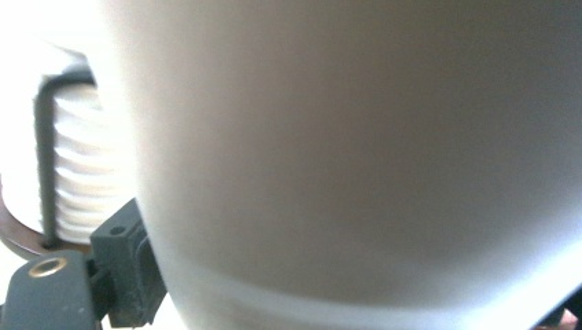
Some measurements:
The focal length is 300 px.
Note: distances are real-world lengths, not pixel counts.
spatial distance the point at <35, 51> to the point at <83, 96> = 19mm
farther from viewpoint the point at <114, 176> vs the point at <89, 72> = the point at <114, 176>
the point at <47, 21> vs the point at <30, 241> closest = the point at <47, 21>
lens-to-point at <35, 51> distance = 102mm
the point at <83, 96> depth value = 111mm
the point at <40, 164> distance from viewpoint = 124mm
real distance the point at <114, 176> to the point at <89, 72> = 60mm
